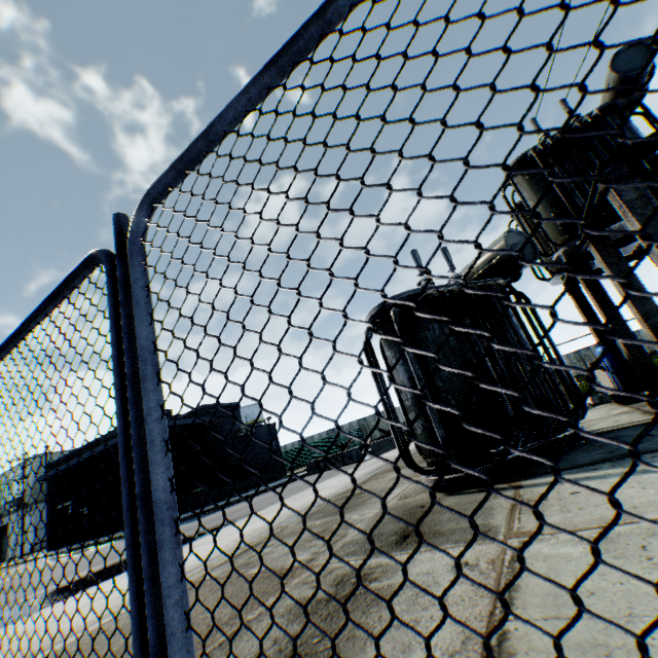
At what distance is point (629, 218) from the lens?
458 cm

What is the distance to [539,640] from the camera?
1.43 metres

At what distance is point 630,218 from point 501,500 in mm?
4229

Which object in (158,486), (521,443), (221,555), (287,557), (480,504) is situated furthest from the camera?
(221,555)

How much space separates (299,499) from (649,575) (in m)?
8.61

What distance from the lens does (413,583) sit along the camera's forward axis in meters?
0.63

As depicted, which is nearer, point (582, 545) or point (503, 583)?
point (503, 583)

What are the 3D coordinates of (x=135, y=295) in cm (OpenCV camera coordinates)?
(-75, -13, 127)

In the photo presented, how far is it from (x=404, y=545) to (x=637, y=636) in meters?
3.05

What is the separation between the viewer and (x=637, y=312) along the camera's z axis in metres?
5.96

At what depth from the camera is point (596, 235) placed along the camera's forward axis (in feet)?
21.1

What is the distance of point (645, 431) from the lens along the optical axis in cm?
49

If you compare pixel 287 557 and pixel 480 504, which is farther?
pixel 287 557

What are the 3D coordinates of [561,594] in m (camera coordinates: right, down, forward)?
(1.19, 1.35, 1.67)

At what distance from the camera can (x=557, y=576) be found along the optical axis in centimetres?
184

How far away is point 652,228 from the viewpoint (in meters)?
4.38

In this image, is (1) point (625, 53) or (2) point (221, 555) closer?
(2) point (221, 555)

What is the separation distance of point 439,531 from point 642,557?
5.49 feet

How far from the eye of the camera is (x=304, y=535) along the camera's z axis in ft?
15.5

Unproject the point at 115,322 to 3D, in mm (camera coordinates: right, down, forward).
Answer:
(-873, -27, 1346)

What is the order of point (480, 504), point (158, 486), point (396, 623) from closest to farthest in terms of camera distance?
point (480, 504) → point (158, 486) → point (396, 623)

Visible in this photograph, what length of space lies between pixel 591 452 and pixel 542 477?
1000 millimetres

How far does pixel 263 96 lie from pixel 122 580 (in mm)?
7487
